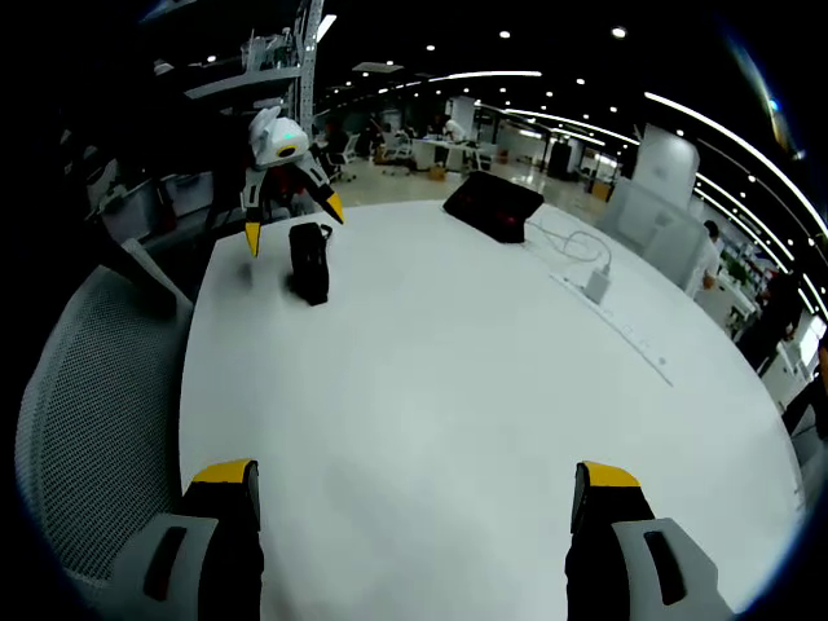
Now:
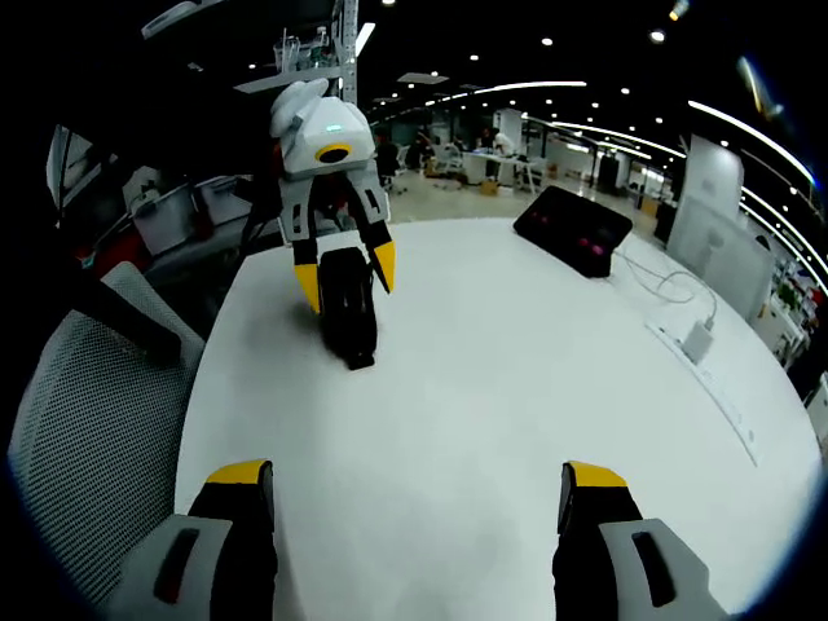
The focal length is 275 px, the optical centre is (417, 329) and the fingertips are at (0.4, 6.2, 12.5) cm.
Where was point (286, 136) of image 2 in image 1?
[257, 143]
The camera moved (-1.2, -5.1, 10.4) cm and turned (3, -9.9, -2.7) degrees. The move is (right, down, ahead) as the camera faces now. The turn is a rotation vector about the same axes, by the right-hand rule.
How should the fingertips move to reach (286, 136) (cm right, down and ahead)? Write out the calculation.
In image 1: (257, 143)
Lens distortion: too large to triangulate
Estimated depth ≈ 16.3 cm
Right of the camera ≈ -10.6 cm
Down from the camera ≈ -15.7 cm
From the fingertips = (right, down, depth) - fingertips = (-10.6, -15.7, 16.3) - (0.4, 6.2, 12.5) = (-11.0, -21.9, 3.8) cm
Between the fingers? no
